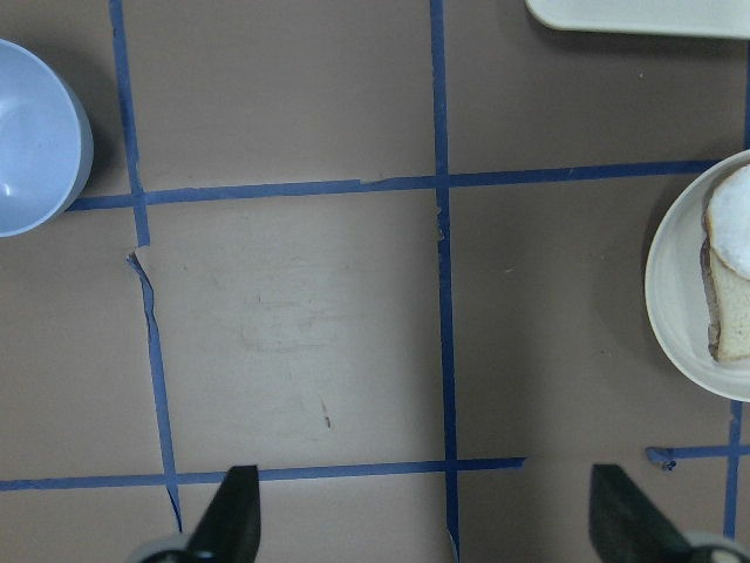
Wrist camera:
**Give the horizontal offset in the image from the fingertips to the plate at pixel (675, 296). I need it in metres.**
0.222 m right

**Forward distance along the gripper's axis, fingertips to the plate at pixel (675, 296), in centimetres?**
about 27.8 cm

